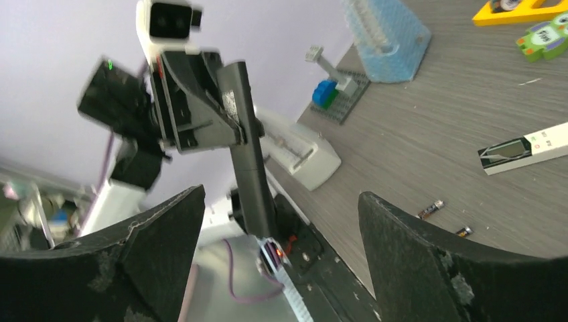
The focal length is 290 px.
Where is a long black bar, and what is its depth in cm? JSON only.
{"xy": [259, 214], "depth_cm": 24.9}
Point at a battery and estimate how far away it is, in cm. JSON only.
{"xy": [435, 208], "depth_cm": 40.7}
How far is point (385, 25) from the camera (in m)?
0.488
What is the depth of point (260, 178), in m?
0.243
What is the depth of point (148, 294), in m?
0.090
